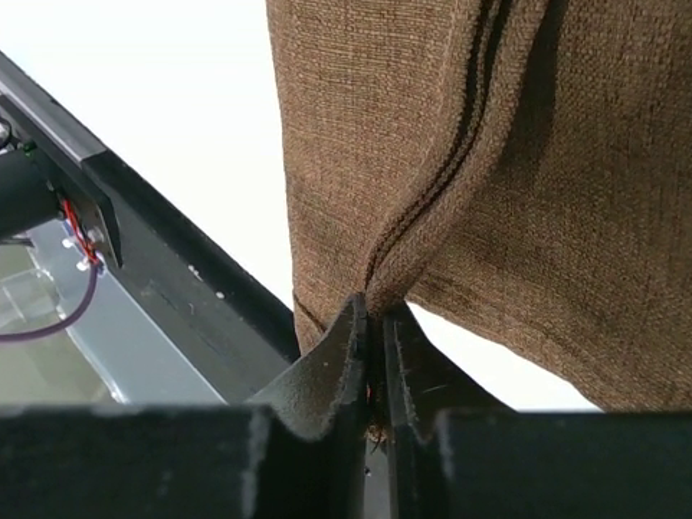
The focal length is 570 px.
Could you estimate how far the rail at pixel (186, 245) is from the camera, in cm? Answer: 35.2 centimetres
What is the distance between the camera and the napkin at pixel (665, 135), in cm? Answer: 9.6 centimetres
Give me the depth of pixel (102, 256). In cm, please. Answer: 49.4 centimetres
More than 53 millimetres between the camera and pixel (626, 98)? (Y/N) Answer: Y
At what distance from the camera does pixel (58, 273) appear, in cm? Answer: 73.8 centimetres
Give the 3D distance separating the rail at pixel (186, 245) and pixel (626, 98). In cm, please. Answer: 29.5 centimetres
